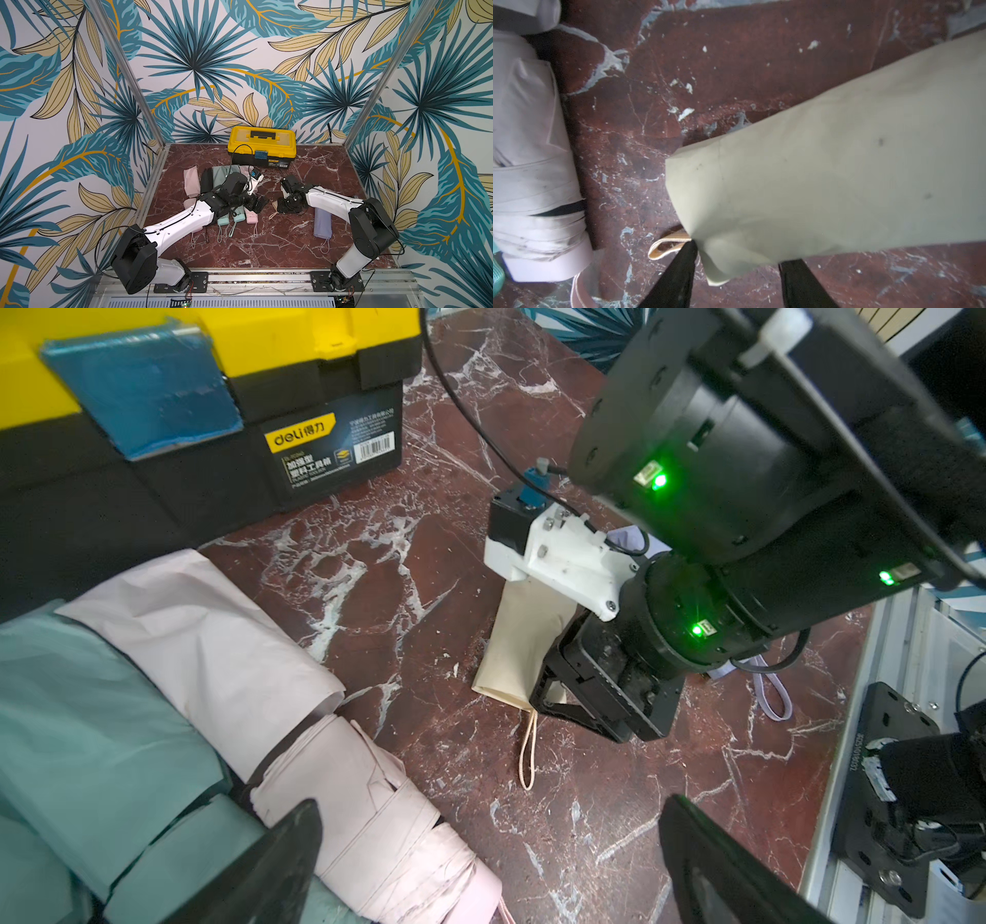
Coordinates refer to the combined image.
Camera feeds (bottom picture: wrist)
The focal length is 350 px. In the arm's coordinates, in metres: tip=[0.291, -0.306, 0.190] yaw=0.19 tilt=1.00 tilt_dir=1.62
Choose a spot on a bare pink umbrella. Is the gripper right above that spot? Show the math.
Bare pink umbrella: at (373, 804)
Spot straight below the gripper: (442, 818)
Error right in the picture ≈ -0.042 m
Error up in the picture ≈ 0.007 m
Picture right, in the arm's axes = (cos(yaw), sin(yaw)) = (cos(0.19), sin(0.19)) = (0.982, 0.189)
Picture up, in the arm's axes = (-sin(yaw), cos(yaw)) = (-0.189, 0.982)
Move = error right × picture right + error up × picture up = -0.042 × (0.982, 0.189) + 0.007 × (-0.189, 0.982) = (-0.043, -0.001) m
Target = tip + move = (0.291, -0.306) + (-0.043, -0.001) = (0.248, -0.307) m
Length of the move = √((-0.043)² + (-0.001)²) = 0.043 m
Lined up (within 0.02 m)? 0.043 ≥ 0.02, so no
